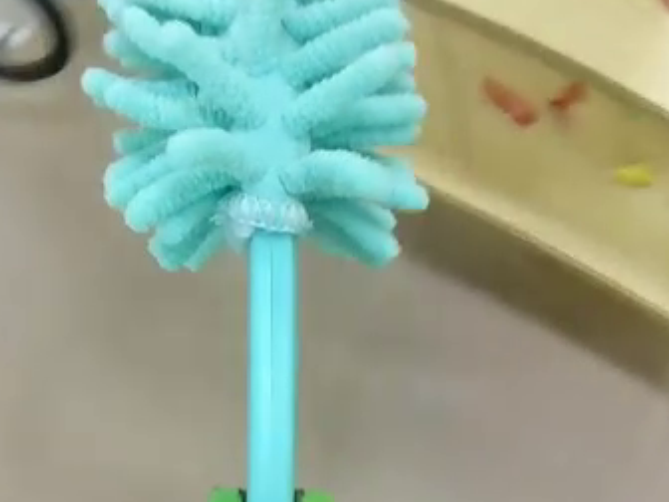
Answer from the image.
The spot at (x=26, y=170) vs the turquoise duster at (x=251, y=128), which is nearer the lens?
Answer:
the turquoise duster at (x=251, y=128)
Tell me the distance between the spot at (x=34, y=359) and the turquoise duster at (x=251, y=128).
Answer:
about 0.561 m
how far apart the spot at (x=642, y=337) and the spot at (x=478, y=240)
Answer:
about 0.182 m
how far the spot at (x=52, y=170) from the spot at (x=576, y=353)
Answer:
about 0.537 m
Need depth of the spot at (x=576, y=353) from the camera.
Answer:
about 0.629 m
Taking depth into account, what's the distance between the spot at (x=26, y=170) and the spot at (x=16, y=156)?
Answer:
about 0.023 m
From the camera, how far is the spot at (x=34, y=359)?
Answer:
about 0.613 m
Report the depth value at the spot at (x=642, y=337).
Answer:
about 0.636 m
